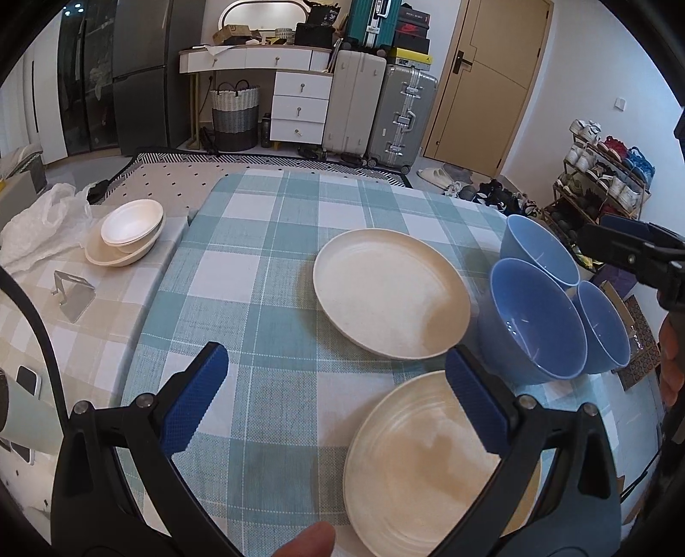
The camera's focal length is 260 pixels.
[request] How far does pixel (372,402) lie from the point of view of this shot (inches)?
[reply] 11.0
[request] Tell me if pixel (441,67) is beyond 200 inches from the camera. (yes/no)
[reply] No
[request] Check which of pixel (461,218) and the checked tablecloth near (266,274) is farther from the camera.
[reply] pixel (461,218)
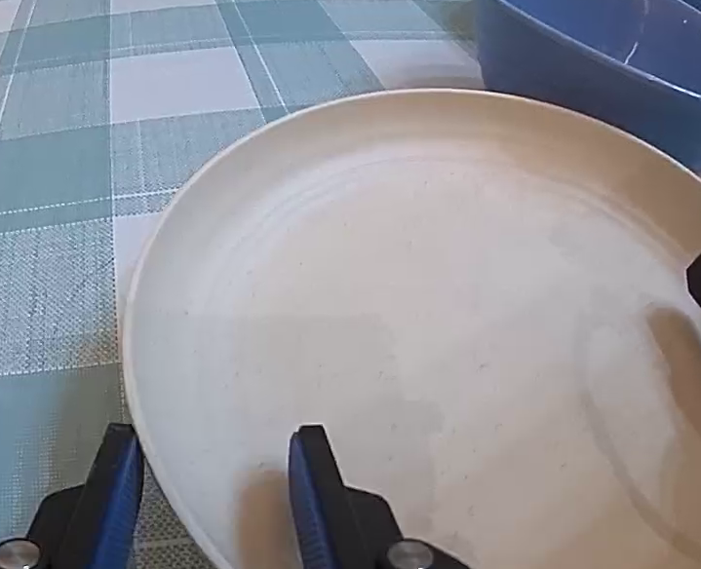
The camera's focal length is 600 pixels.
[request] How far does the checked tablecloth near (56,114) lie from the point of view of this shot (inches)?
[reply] 13.8
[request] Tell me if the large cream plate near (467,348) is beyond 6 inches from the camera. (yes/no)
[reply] Yes
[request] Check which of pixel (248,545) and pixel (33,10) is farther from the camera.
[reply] pixel (33,10)
